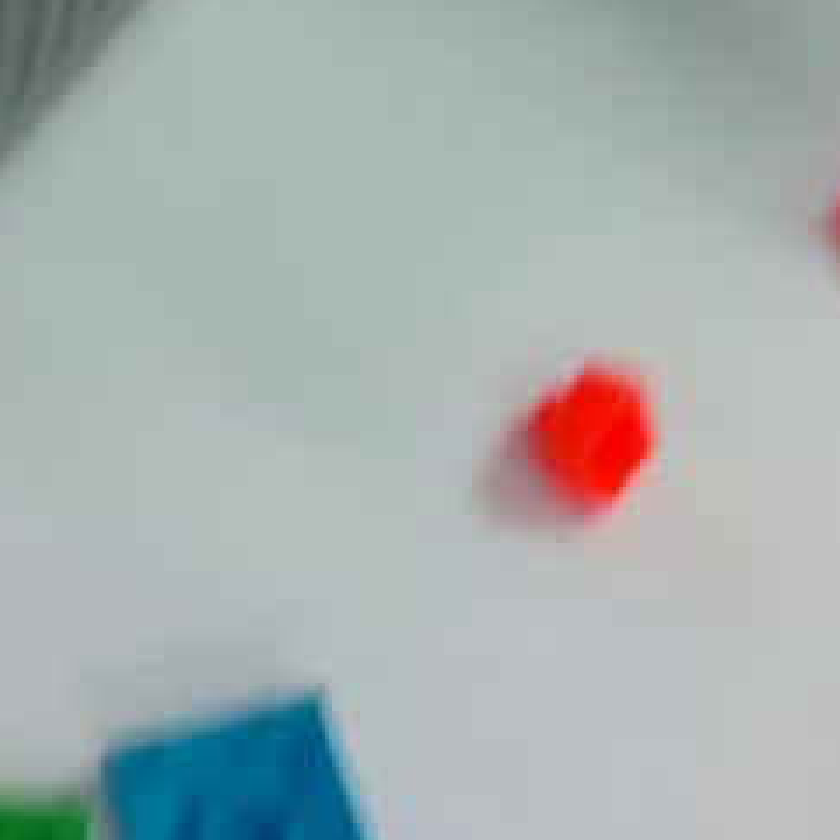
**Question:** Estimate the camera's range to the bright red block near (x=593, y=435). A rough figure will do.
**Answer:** 13 in

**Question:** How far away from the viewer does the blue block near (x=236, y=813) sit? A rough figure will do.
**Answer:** 11 in

